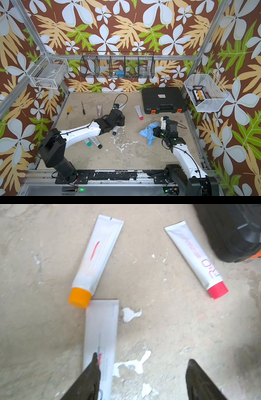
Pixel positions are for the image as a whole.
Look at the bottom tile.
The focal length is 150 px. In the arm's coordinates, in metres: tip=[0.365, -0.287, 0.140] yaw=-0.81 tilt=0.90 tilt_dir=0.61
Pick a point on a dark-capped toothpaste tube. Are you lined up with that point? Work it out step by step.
Dark-capped toothpaste tube: pixel (100, 328)
Where the gripper would land if it went straight down: (128, 360)
Offset right in the picture ~ -0.041 m
Offset up in the picture ~ 0.039 m
Picture right, in the arm's axes = (cos(yaw), sin(yaw)) = (cos(-0.81), sin(-0.81)) = (0.689, -0.724)
Picture up, in the arm's axes = (-sin(yaw), cos(yaw)) = (0.724, 0.689)
Move = offset right * picture right + offset up * picture up = -0.041 * (0.689, -0.724) + 0.039 * (0.724, 0.689) = (0.000, 0.057) m
Target = tip + move = (0.365, -0.287) + (0.000, 0.057) = (0.365, -0.230) m
Distance to move = sqrt(0.000**2 + 0.057**2) = 0.057 m
Lined up (within 0.02 m)? 0.057 >= 0.02, so no
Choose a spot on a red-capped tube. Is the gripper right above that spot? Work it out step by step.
Red-capped tube: pixel (195, 257)
Where the gripper would land if it went straight down: (128, 360)
Offset right in the picture ~ 0.111 m
Offset up in the picture ~ 0.157 m
Picture right, in the arm's axes = (cos(yaw), sin(yaw)) = (cos(-0.81), sin(-0.81)) = (0.689, -0.724)
Picture up, in the arm's axes = (-sin(yaw), cos(yaw)) = (0.724, 0.689)
Move = offset right * picture right + offset up * picture up = 0.111 * (0.689, -0.724) + 0.157 * (0.724, 0.689) = (0.190, 0.028) m
Target = tip + move = (0.365, -0.287) + (0.190, 0.028) = (0.555, -0.259) m
Distance to move = sqrt(0.190**2 + 0.028**2) = 0.192 m
Lined up (within 0.02 m)? 0.192 >= 0.02, so no
